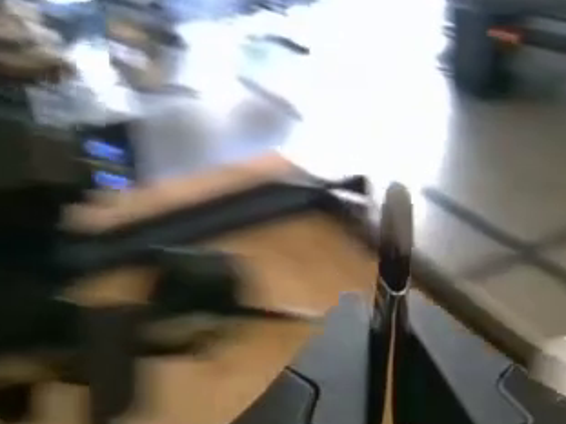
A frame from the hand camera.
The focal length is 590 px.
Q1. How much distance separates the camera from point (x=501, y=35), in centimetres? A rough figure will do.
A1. 321

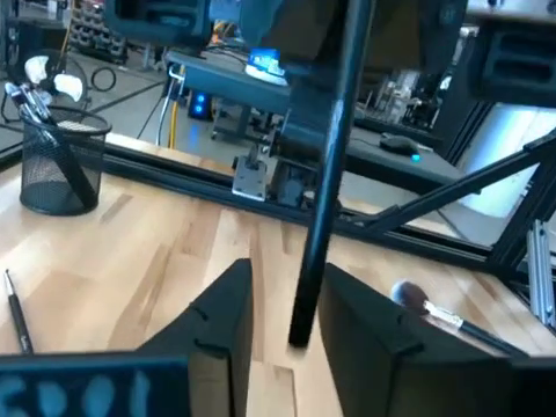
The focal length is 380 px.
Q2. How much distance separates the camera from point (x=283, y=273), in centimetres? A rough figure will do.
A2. 43

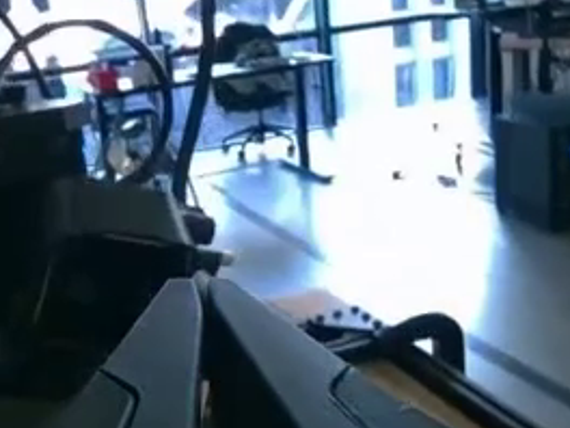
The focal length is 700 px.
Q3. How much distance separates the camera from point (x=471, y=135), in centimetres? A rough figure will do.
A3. 455

